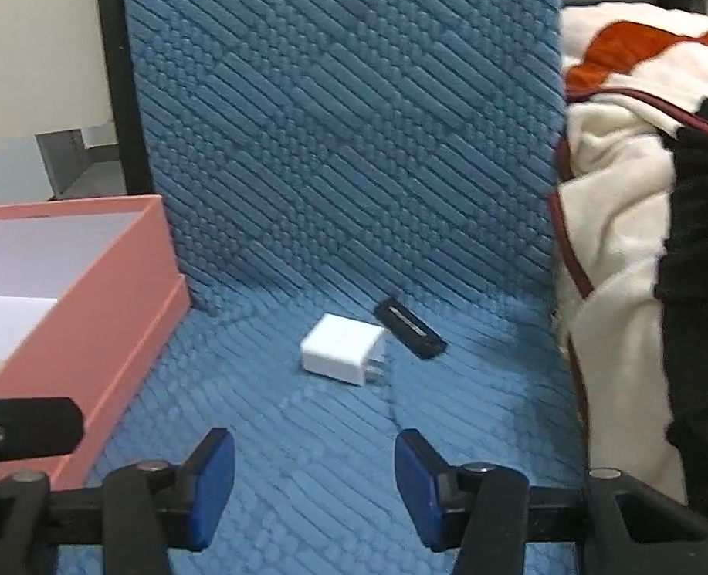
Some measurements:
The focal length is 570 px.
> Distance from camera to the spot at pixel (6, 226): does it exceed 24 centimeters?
yes
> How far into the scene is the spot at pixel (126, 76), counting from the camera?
I'd estimate 47.4 centimeters.
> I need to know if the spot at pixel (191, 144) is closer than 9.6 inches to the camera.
no
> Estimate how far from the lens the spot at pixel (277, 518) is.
It's 34.6 centimeters away.
